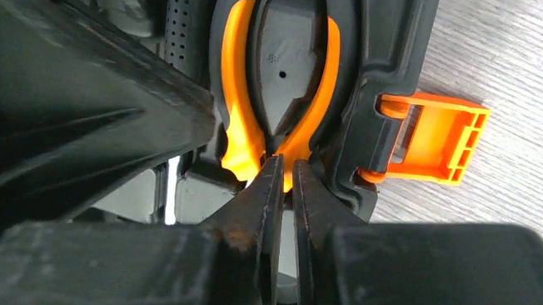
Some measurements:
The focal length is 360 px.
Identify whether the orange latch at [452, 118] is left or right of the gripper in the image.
right

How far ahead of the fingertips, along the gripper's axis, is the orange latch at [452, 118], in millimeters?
16 mm

